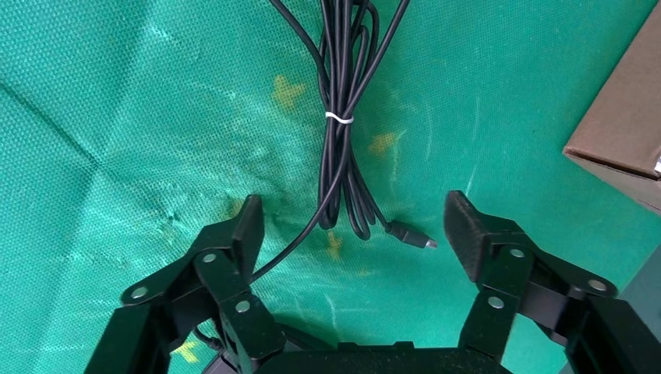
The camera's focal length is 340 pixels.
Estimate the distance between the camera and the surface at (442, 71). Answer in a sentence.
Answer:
The surface at (442, 71) has a depth from the camera of 165 mm.
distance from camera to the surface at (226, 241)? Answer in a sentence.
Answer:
The camera is separated from the surface at (226, 241) by 115 mm.
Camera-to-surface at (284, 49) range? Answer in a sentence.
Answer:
The photo places the surface at (284, 49) at a depth of 137 mm.
